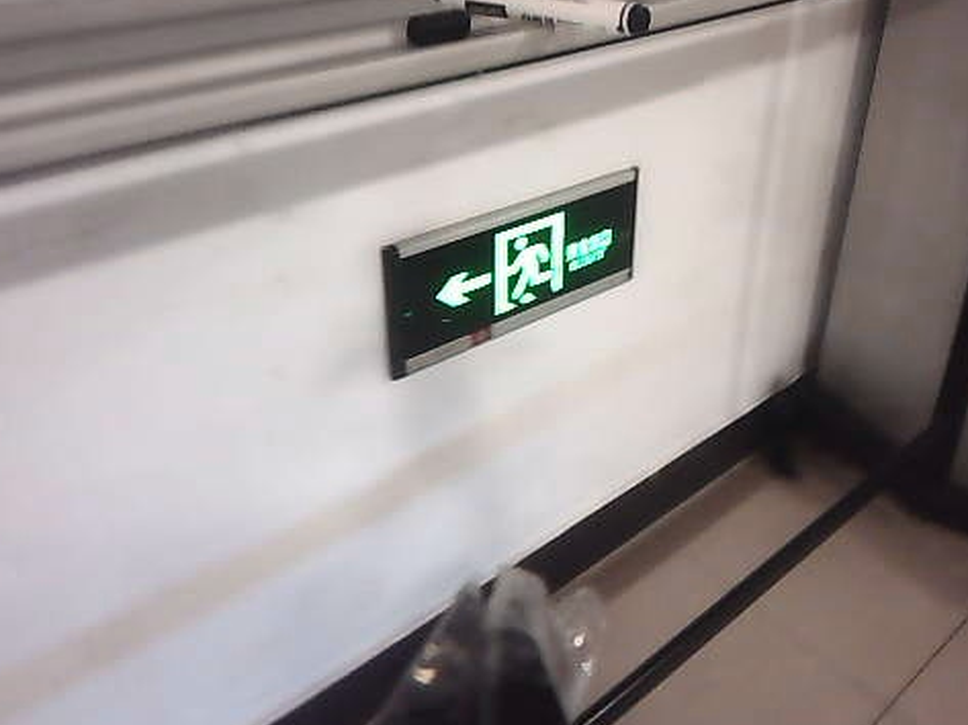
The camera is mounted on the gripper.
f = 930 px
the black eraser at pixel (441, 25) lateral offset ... left by 64 millimeters
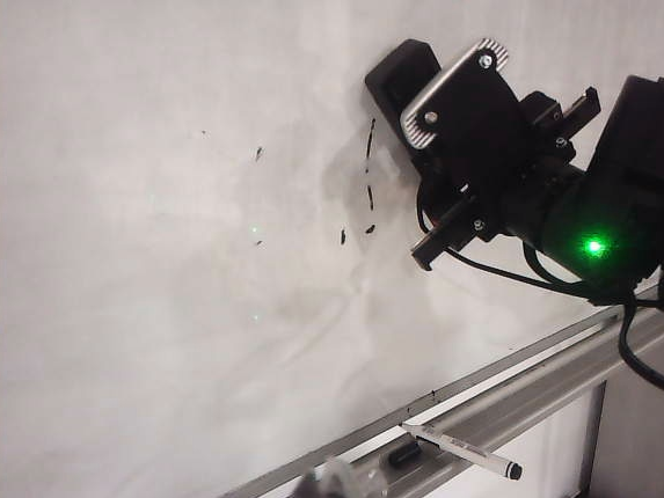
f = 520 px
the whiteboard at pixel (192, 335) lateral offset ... left by 120 millimeters
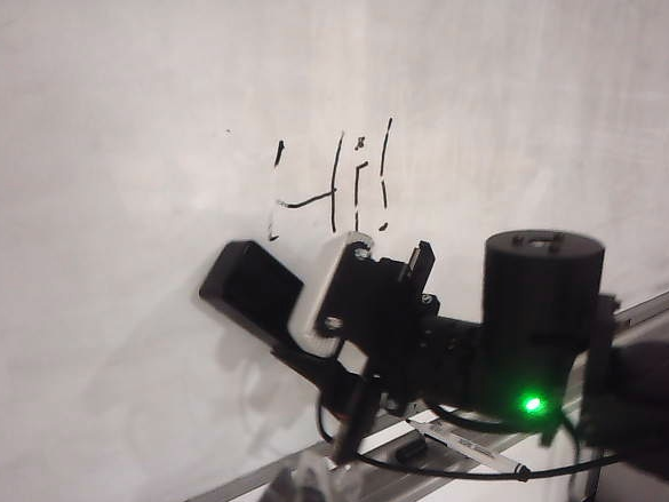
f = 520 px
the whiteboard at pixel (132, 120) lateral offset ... left by 120 millimeters
